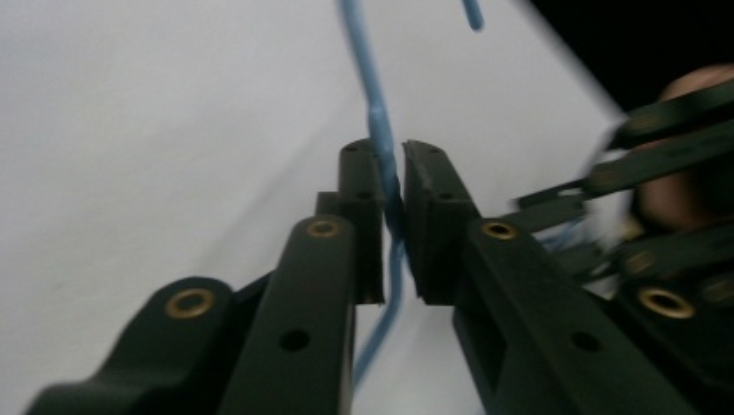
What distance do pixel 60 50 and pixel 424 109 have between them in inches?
6.23

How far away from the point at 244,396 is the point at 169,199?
104mm

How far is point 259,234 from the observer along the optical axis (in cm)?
14.1

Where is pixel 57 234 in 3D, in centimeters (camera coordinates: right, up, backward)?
(-9.2, -0.8, -11.1)

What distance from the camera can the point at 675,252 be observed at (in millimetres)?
120

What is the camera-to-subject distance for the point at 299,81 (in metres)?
0.173

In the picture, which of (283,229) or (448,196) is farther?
(283,229)

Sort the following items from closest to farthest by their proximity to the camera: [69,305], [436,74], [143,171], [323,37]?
[69,305]
[143,171]
[323,37]
[436,74]

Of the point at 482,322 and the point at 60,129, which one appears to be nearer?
the point at 482,322

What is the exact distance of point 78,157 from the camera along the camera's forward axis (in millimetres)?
120

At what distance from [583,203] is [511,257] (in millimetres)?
80

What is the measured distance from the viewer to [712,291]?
0.375ft

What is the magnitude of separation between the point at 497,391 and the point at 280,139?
12.6cm

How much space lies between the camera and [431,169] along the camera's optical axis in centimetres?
9.7

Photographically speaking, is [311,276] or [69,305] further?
[69,305]

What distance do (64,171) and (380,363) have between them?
0.127 meters

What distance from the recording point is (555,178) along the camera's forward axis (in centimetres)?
25.3

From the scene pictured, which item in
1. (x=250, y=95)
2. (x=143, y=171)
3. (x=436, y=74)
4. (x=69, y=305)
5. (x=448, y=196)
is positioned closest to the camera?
(x=448, y=196)

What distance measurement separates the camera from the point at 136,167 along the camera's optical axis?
5.02 inches

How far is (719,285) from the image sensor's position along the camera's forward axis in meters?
0.114

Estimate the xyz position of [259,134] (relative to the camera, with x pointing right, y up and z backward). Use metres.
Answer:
(-0.044, 0.030, -0.154)

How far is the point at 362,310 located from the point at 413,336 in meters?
0.026

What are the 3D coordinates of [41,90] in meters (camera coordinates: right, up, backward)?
(-0.105, 0.038, -0.121)
